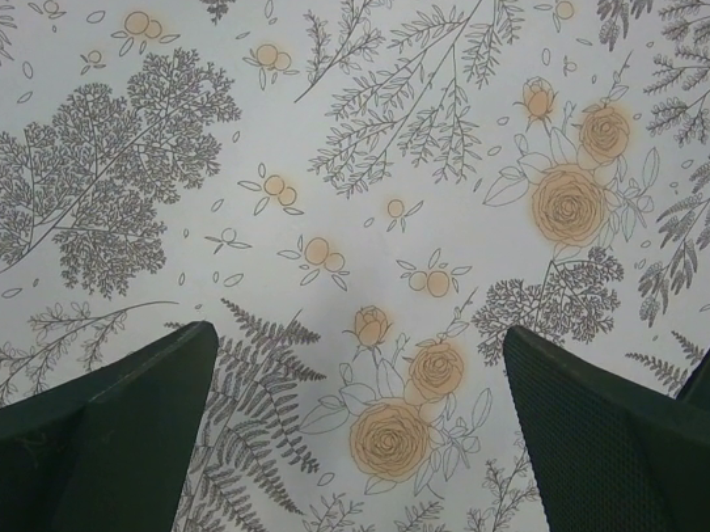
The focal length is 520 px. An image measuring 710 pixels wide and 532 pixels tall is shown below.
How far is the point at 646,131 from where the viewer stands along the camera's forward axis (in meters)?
0.261

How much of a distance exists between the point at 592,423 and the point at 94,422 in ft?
0.283

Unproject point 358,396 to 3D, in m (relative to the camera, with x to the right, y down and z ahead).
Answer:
(0.002, 0.063, 0.248)

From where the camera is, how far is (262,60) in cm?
24.1

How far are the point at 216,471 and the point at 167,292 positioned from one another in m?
0.087

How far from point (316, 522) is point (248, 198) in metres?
0.159

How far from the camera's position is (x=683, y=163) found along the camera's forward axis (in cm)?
26.4

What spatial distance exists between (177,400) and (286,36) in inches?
7.28

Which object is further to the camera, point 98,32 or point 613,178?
point 613,178

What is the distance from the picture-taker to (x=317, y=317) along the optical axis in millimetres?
245

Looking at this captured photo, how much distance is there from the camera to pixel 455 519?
0.254 metres

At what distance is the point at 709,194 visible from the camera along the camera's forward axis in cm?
26.6

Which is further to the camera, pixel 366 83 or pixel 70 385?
pixel 366 83

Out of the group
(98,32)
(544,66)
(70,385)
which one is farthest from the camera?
(544,66)

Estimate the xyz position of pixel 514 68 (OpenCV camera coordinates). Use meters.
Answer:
(0.079, -0.098, 0.254)

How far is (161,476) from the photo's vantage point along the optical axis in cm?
11.3

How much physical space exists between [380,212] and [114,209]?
12.3 centimetres

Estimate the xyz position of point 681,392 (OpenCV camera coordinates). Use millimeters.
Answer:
(172, 67, 265)

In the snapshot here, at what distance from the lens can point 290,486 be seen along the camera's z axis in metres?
0.245

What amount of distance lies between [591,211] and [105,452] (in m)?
0.244

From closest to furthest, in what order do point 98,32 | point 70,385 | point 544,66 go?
point 70,385 < point 98,32 < point 544,66

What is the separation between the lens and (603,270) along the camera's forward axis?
0.853 feet
